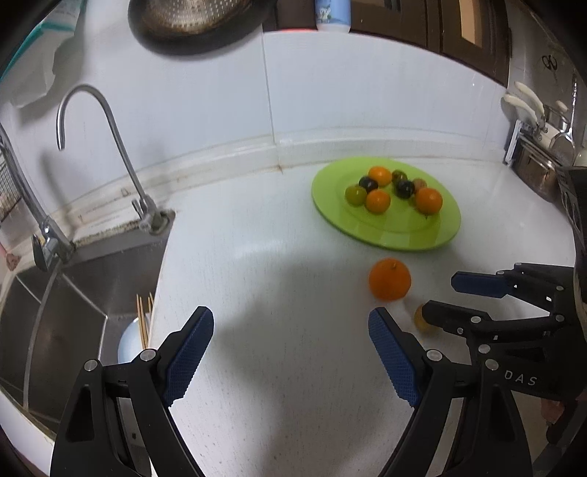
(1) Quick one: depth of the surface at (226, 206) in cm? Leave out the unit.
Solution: 32
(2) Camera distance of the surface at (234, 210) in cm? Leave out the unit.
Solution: 31
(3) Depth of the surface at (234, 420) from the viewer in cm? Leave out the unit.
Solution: 14
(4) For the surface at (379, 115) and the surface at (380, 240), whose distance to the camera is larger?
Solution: surface at (379, 115)
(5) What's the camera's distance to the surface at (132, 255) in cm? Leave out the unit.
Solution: 31
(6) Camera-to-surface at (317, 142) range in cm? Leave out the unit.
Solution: 36
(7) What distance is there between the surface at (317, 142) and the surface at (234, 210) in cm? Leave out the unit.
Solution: 19
